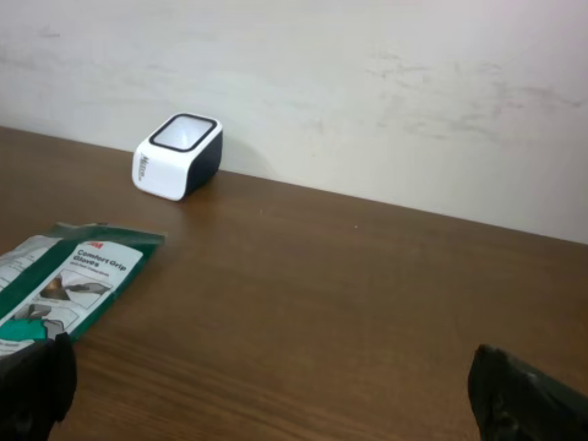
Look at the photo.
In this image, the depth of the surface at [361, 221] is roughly 56.7 cm.
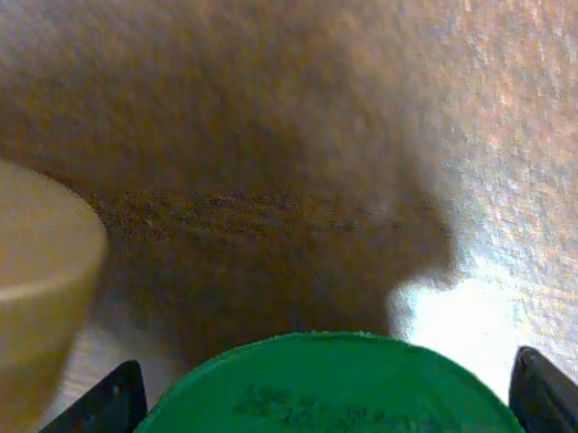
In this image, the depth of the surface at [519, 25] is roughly 9.1 cm.
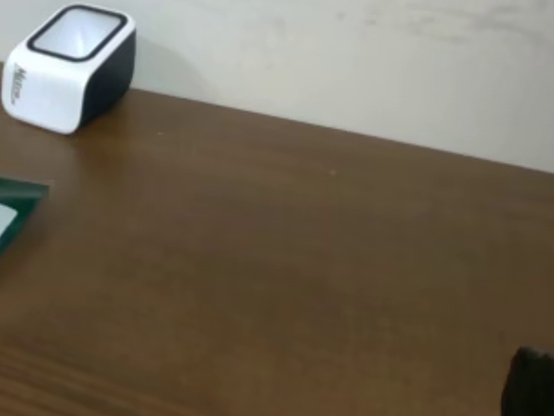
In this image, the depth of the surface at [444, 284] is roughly 43.8 cm.
